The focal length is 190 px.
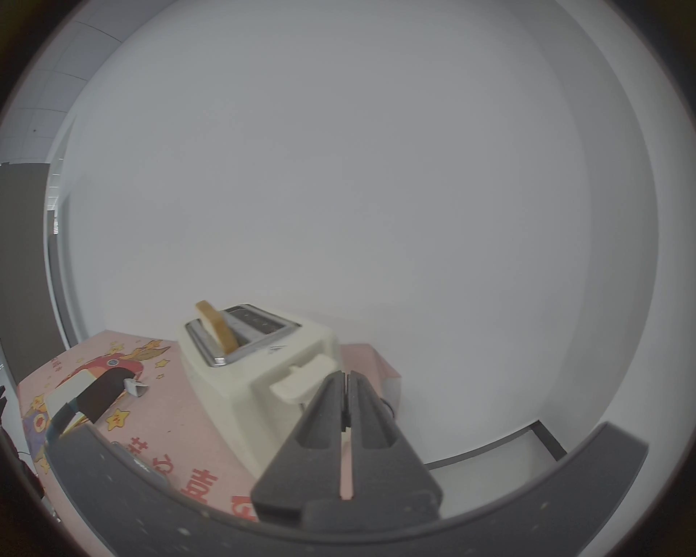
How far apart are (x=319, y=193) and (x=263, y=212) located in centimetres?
12.1

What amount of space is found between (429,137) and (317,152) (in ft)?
0.762

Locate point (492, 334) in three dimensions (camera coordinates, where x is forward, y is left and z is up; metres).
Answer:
(0.393, -0.367, -0.141)

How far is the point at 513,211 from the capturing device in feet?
1.098

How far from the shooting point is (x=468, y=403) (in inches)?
17.28

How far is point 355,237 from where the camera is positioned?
0.359 meters

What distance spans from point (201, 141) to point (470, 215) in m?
0.639

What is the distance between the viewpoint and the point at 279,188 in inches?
13.49

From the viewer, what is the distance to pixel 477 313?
383 mm

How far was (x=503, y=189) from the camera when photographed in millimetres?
326

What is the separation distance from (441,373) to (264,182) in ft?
1.981

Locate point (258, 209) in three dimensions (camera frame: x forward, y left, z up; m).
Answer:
(0.351, 0.182, 0.141)

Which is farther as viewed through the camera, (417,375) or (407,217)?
(417,375)

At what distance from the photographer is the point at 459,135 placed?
307mm

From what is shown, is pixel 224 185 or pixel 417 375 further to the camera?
pixel 417 375

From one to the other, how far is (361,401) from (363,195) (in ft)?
1.137

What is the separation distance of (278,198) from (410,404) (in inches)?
23.54

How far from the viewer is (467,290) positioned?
0.373m

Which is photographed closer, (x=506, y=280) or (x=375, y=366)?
(x=375, y=366)

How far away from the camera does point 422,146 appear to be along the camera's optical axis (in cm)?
31.8

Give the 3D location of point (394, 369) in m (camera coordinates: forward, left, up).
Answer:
(0.414, -0.114, -0.218)
